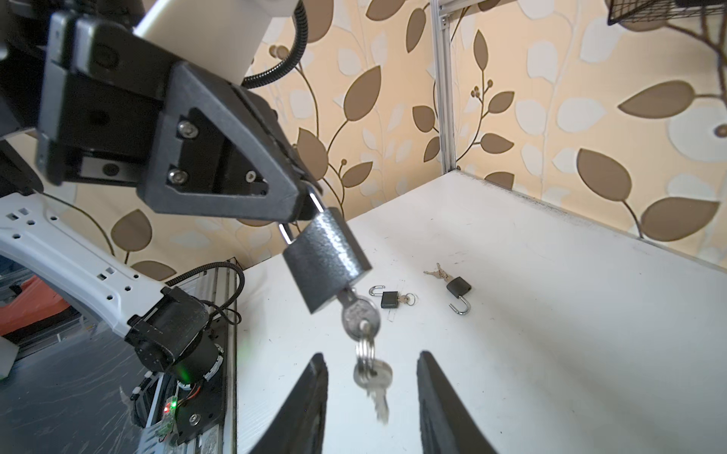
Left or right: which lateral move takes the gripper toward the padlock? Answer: Left
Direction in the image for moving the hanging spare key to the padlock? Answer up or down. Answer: Up
